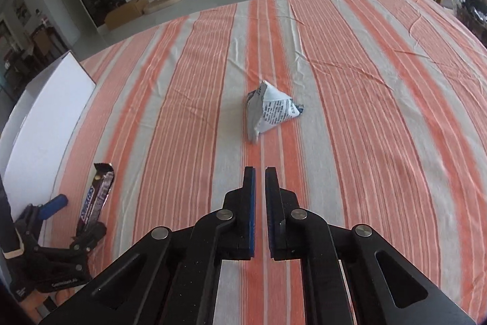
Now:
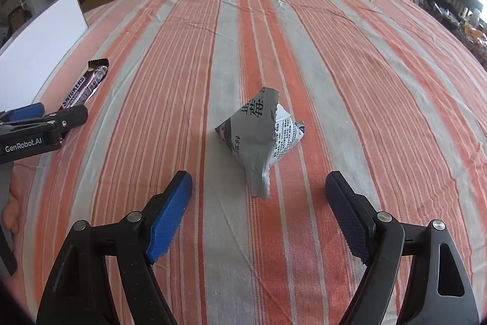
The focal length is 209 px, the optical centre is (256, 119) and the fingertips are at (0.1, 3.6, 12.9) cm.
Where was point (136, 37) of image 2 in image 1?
[136, 122]
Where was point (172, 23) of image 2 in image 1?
[172, 104]
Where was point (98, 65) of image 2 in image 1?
[104, 171]
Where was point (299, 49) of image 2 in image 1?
[314, 166]
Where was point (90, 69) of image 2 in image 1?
[97, 177]
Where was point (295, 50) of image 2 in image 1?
[307, 170]
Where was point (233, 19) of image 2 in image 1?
[238, 102]
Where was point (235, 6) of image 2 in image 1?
[242, 73]
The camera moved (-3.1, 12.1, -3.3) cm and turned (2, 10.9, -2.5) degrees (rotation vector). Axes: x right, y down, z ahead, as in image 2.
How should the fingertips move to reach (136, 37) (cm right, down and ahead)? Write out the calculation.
In image 1: (136, 122)
Lens distortion: too large to triangulate
Depth ≈ 24.6 cm
Right of the camera ≈ -17.2 cm
Down from the camera ≈ -11.7 cm
Offset = (right, down, depth) - fingertips = (-17.2, -11.7, 24.6) - (0.1, 3.6, 12.9) = (-17.3, -15.3, 11.7) cm
Between the fingers? no
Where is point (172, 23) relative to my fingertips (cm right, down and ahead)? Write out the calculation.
In image 1: (172, 104)
Lens distortion: too large to triangulate
Depth ≈ 26.0 cm
Right of the camera ≈ -12.0 cm
Down from the camera ≈ -13.7 cm
Offset = (right, down, depth) - fingertips = (-12.0, -13.7, 26.0) - (0.1, 3.6, 12.9) = (-12.1, -17.3, 13.1) cm
Between the fingers? no
